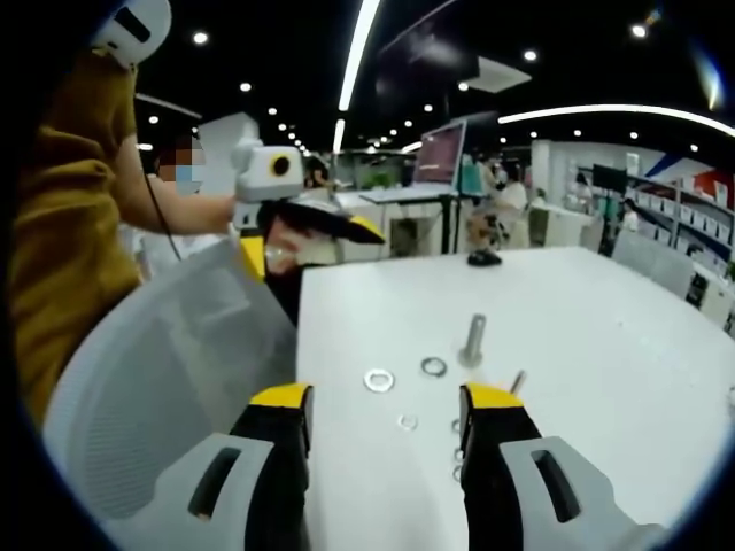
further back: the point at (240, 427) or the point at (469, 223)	the point at (469, 223)
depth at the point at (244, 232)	0.21 m
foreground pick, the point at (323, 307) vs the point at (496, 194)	the point at (323, 307)
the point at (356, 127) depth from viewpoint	3.86 m
